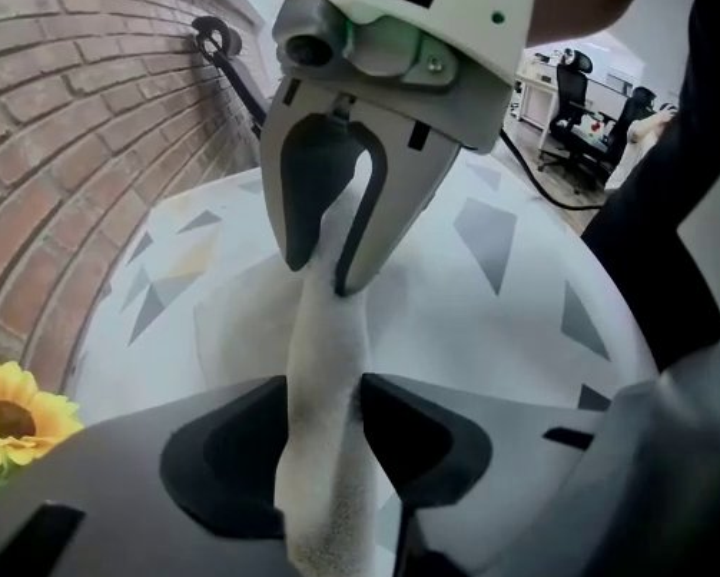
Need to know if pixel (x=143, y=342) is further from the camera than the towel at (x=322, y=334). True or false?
true
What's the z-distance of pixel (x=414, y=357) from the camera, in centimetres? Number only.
14.0
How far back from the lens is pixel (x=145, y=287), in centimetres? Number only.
17.8
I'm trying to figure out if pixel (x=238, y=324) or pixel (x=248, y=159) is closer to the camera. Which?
pixel (x=238, y=324)
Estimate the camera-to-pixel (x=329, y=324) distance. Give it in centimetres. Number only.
11.9
